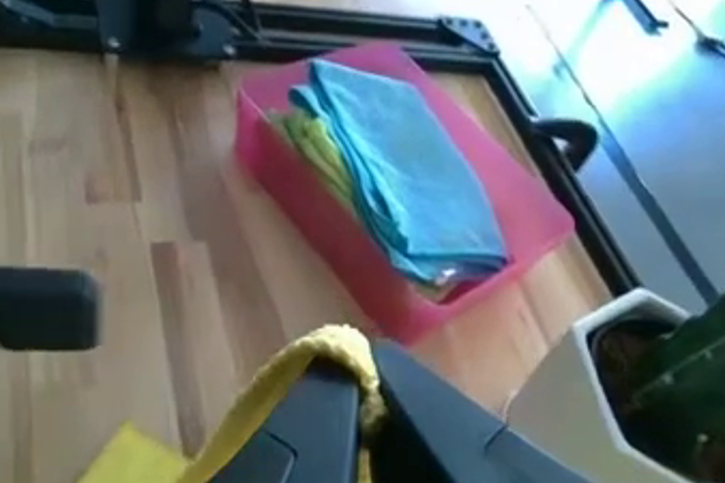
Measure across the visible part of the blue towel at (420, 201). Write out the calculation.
Real span ≈ 20.7 cm
Opposite edges: (329, 64), (472, 278)
Span in the image = √((472 - 329)² + (278 - 64)²) = 257 px
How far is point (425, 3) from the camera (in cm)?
85.4
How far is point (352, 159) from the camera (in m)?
0.510
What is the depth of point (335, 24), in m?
0.763
